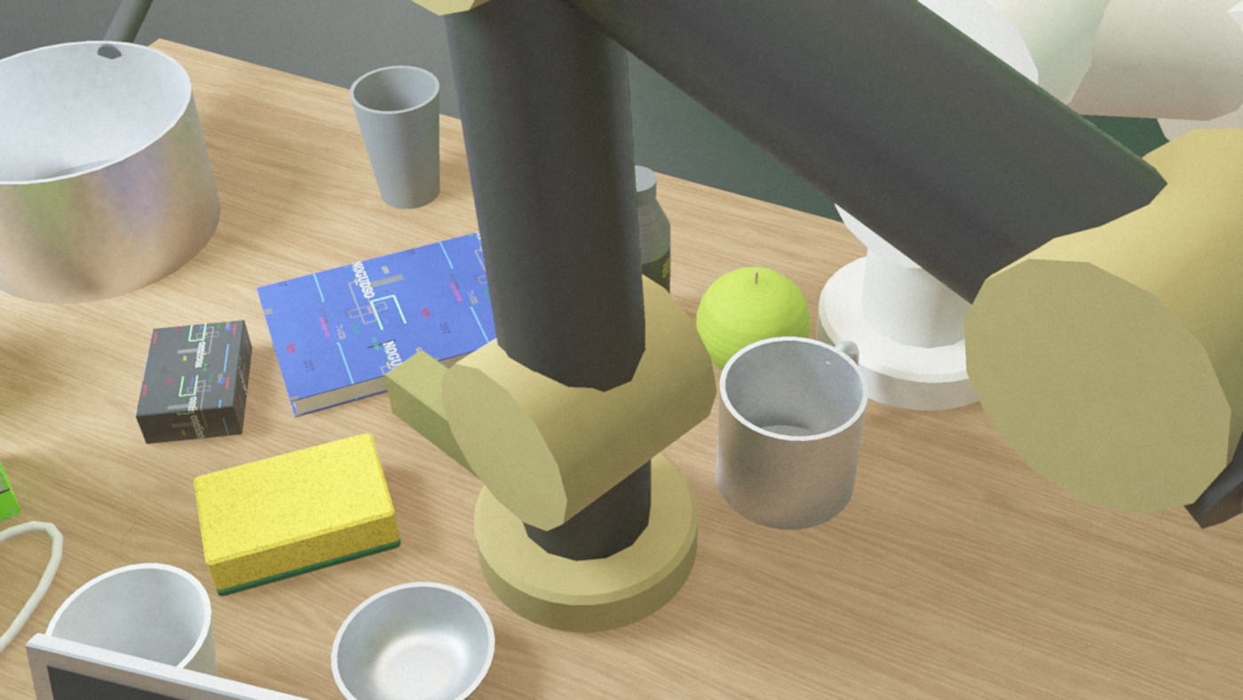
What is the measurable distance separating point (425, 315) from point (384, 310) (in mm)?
32

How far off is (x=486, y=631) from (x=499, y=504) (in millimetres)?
88

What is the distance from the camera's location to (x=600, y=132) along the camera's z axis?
59.5 centimetres

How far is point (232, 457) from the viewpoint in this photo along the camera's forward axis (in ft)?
2.919

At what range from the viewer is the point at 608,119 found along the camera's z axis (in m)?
0.594

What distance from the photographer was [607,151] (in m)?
0.603

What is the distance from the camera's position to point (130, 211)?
97.8cm

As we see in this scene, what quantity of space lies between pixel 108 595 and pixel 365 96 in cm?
48.8

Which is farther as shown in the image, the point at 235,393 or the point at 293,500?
the point at 235,393

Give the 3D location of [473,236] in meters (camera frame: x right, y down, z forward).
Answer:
(-0.117, -0.089, 1.036)

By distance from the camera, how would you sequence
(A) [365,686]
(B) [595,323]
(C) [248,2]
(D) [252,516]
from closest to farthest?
(B) [595,323]
(A) [365,686]
(D) [252,516]
(C) [248,2]

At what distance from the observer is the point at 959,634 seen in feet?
2.540

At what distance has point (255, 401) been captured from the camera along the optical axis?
0.928m

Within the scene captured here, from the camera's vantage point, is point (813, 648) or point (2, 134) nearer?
point (813, 648)

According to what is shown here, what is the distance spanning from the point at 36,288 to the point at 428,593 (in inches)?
17.54

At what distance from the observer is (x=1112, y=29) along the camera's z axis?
0.746 m

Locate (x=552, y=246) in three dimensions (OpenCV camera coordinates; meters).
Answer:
(-0.033, -0.049, 0.622)
